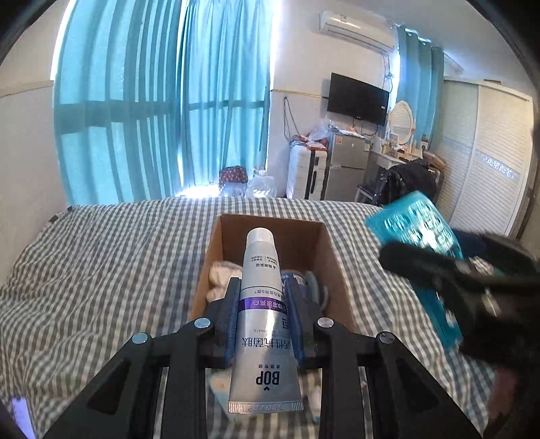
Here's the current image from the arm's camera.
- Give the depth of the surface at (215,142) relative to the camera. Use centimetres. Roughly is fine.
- Around 204 centimetres.
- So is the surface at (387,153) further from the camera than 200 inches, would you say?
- No
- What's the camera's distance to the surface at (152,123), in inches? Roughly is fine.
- About 48 inches from the camera.
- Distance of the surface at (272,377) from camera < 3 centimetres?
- No
